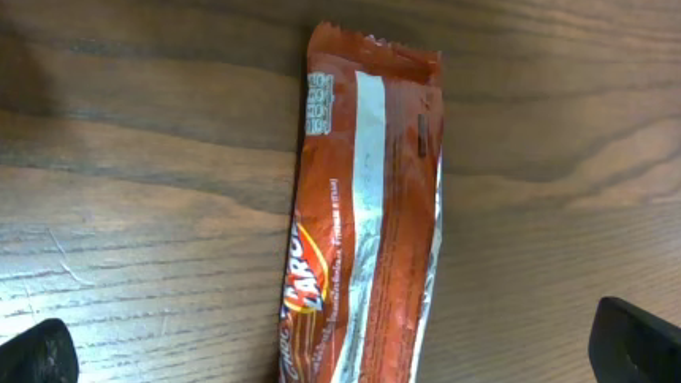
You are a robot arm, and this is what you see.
how far is the red-orange packet off the gripper centerline, left or right (centimeters)? Answer in a sentence. Answer: With respect to the gripper tips, the lateral displacement of the red-orange packet is 1.4cm to the right.
How far forward along the gripper's axis does the red-orange packet sit relative to the gripper's fingertips (centimeters)? Answer in a sentence. Answer: Measured along the approach axis, the fingertips are short of the red-orange packet by 6.0cm.
